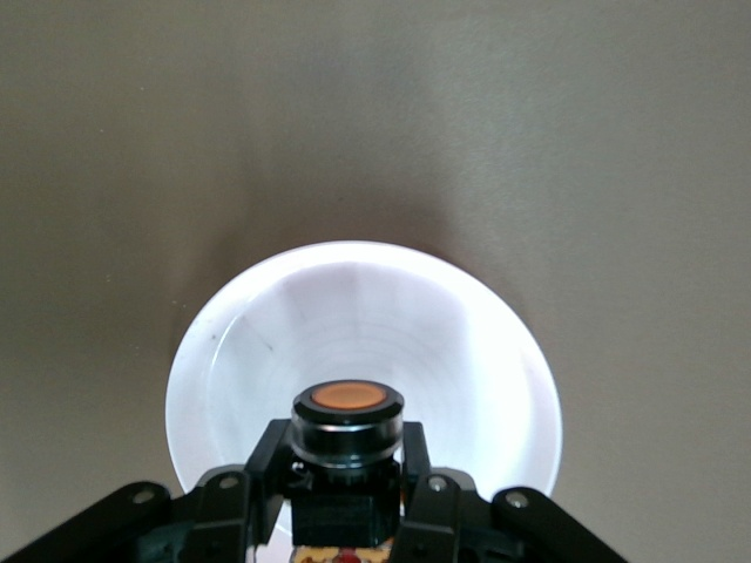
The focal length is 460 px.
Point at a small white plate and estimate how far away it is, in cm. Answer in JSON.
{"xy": [326, 311], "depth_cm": 21.4}
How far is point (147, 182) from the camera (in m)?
0.214
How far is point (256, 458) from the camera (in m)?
0.132
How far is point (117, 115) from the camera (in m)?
0.209
